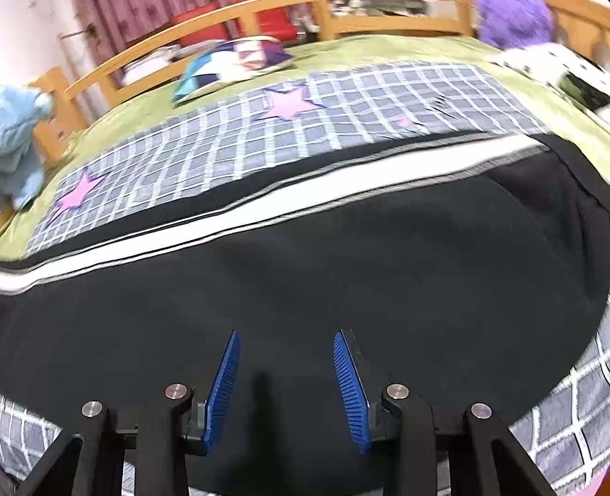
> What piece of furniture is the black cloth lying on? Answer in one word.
Bed
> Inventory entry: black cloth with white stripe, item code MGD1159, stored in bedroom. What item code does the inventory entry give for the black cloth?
MGD1159
> What's the depth to the spot at (x=522, y=326) (millimetres)?
134 mm or so.
> distance camera the checked blanket located at (x=328, y=114)
Report lengths in millimetres.
The camera is 420 mm from the checked blanket located at (x=328, y=114).
> Could you estimate how far the spot at (x=318, y=379) is from the camera (millimetres)?
Looks like 155 mm.
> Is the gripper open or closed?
The gripper is open, with a gap between its two fingers.
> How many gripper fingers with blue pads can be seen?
There are two gripper fingers with blue pads.
> Which is farther from the spot the photo was taken from, the spot at (x=196, y=477) or the spot at (x=54, y=241)?
The spot at (x=54, y=241), by depth.
